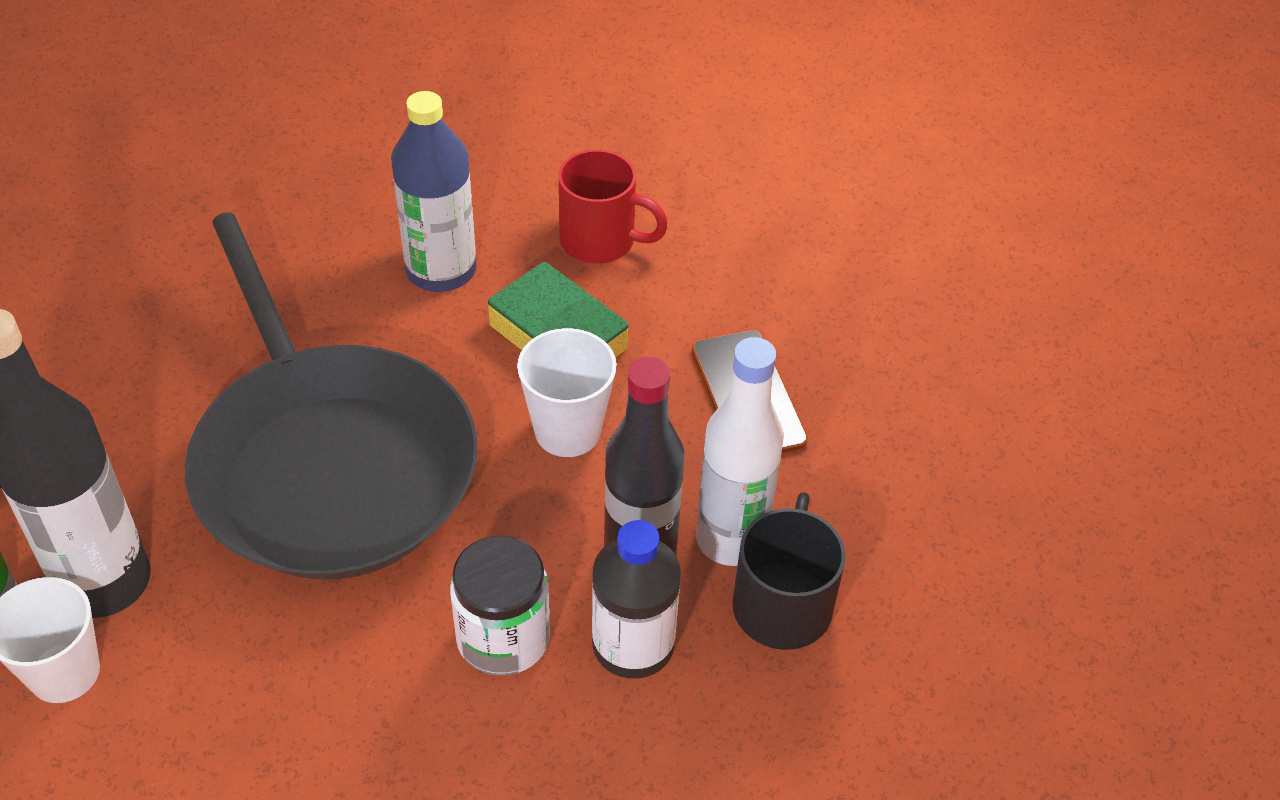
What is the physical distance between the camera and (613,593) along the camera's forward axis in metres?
1.110

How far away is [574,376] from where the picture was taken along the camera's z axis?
133.3 centimetres

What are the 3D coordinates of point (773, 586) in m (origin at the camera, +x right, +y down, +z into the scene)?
(0.109, 0.152, 1.240)

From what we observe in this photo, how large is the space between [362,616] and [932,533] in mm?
477

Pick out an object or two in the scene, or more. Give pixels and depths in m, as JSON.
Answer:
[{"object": "bottle", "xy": [433, 199], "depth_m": 1.356}]

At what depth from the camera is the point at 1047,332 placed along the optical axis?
1435 mm

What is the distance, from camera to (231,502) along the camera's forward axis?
4.195ft

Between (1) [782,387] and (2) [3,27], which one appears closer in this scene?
(1) [782,387]

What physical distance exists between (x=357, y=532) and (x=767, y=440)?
0.359m

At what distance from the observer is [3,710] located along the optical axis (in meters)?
1.154

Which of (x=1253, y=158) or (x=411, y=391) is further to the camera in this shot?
(x=1253, y=158)

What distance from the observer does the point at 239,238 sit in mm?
1388

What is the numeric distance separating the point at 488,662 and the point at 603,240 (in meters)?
0.463

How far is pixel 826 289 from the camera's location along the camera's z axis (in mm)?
1463

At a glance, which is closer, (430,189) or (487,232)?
(430,189)

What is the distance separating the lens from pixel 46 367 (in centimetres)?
137.3

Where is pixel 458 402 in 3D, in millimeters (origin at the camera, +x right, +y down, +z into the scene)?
(-155, 2, 1305)

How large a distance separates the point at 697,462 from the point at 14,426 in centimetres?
55.6
